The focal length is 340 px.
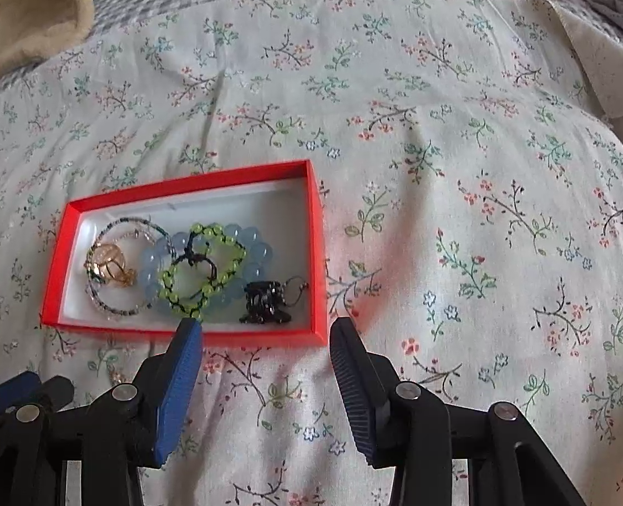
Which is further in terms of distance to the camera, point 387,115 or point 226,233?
point 387,115

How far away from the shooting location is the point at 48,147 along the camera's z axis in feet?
1.063

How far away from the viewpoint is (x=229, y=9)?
12.52 inches

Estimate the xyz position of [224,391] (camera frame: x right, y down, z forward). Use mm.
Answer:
(-50, 84, 190)

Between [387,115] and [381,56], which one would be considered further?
[381,56]

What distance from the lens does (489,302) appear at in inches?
7.67

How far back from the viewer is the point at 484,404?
0.562 ft

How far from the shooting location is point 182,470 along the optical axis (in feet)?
0.574

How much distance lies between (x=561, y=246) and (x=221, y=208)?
236 mm

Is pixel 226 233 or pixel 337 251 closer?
pixel 226 233

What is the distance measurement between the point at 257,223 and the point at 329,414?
0.116 metres

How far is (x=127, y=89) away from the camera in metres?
0.343

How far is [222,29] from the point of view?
1.053ft

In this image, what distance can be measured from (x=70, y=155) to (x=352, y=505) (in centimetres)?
41.7

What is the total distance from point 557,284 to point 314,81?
0.275 meters

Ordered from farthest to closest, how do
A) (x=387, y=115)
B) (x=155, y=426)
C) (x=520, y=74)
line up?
1. (x=520, y=74)
2. (x=387, y=115)
3. (x=155, y=426)

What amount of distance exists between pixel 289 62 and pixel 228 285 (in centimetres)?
26.9

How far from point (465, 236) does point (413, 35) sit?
24.1 cm

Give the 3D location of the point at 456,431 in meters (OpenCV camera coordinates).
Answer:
(0.038, 0.045, 0.072)

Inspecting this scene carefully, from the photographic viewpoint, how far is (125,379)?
8.05 inches

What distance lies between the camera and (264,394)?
0.616 ft

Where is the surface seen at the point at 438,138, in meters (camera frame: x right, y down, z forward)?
(0.101, -0.086, 0.242)

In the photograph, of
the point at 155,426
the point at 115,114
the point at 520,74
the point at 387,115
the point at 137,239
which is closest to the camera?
the point at 155,426
